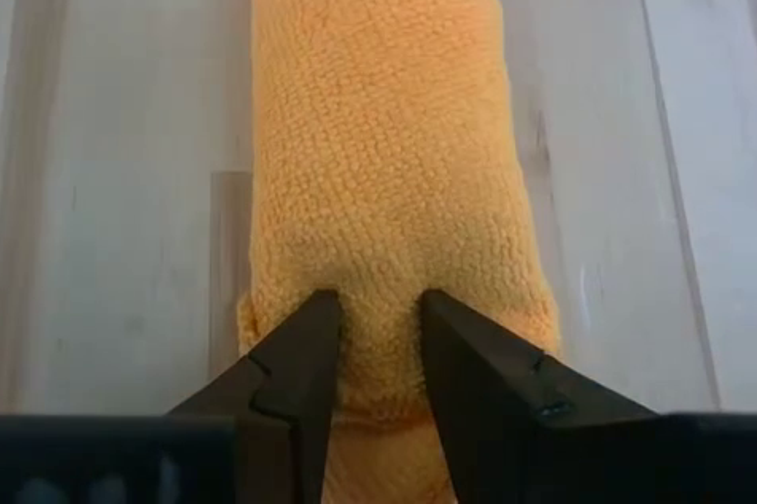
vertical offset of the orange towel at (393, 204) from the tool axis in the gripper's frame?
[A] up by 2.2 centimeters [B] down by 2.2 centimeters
A
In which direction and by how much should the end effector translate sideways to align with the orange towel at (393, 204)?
Right by 0.3 centimeters
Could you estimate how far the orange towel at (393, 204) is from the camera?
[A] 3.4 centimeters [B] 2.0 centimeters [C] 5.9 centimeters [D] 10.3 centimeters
D
